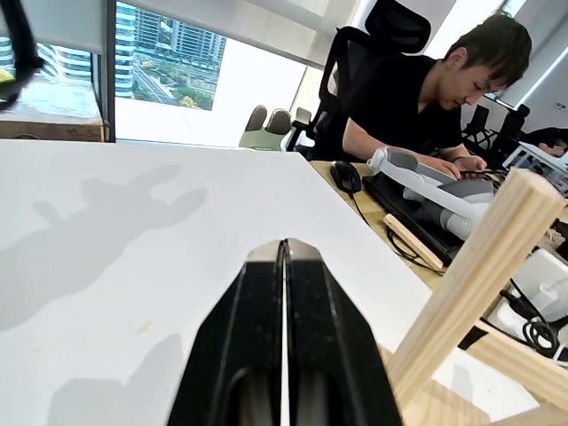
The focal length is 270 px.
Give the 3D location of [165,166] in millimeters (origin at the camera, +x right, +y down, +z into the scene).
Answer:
(-184, -98, 421)

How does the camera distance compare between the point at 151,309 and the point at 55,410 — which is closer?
the point at 55,410

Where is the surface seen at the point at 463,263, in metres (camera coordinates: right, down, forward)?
(0.086, 0.016, 0.129)

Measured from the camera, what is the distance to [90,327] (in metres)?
0.229

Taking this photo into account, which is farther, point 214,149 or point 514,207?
point 214,149

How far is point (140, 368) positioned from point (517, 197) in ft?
0.892

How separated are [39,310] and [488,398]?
1.561 ft

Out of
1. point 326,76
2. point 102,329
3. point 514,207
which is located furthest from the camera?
point 326,76

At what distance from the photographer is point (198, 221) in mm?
362

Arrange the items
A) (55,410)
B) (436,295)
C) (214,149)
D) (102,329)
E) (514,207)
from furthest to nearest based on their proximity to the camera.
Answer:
(214,149) → (102,329) → (55,410) → (436,295) → (514,207)

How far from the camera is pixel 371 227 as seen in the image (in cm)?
52.0

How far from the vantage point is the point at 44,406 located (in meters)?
0.183

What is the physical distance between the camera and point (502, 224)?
11.5cm

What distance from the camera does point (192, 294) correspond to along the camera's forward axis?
11.15 inches

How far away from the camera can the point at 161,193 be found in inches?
14.81

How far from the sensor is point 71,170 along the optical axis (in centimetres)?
34.5

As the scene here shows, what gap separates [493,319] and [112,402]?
504 millimetres

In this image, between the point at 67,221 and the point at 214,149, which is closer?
the point at 67,221

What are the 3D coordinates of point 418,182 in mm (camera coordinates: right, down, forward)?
(275, -95, 551)

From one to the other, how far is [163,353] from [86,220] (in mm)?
178

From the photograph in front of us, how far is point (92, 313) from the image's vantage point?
0.237m

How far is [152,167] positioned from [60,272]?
0.206m

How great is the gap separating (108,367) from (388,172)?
58.9 centimetres
